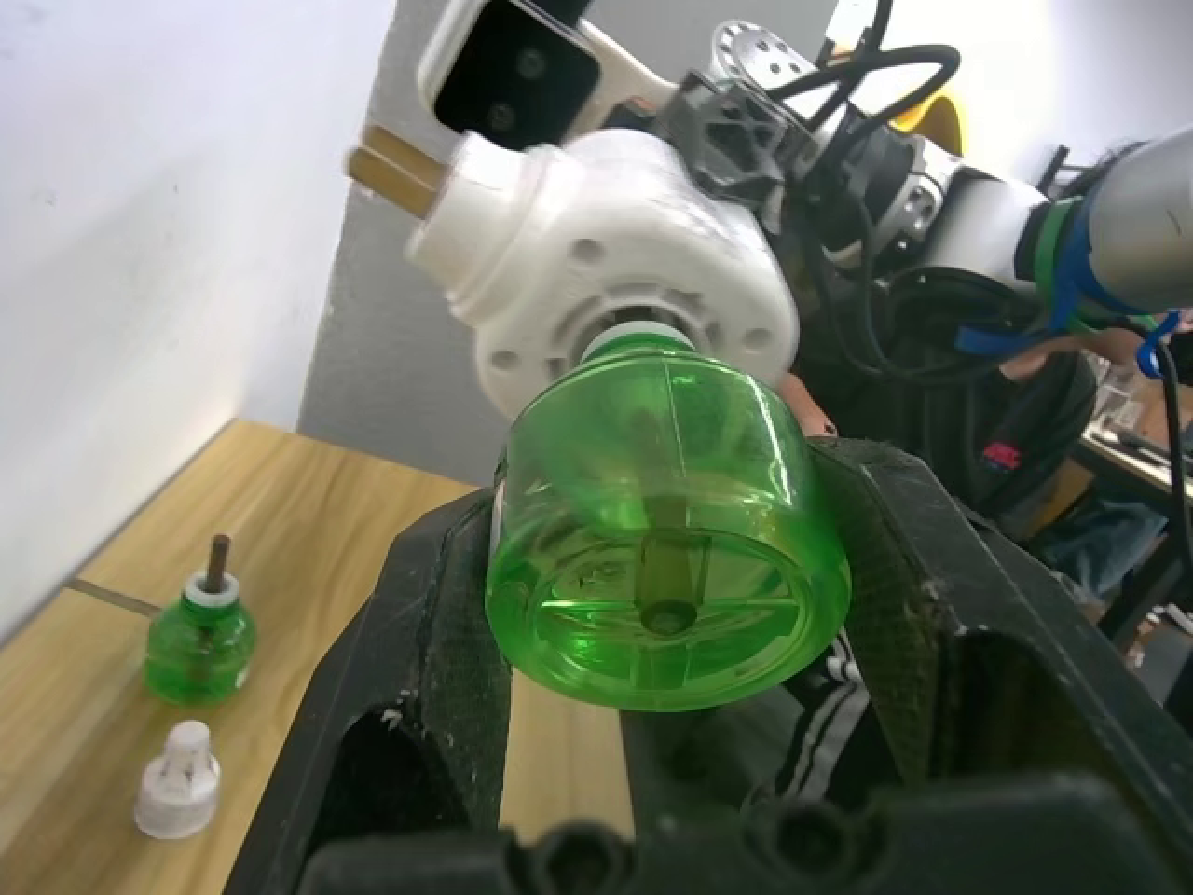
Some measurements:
**Figure out the length of the white cap.
[A] 1 cm
[B] 10 cm
[C] 2 cm
[D] 5 cm**
D

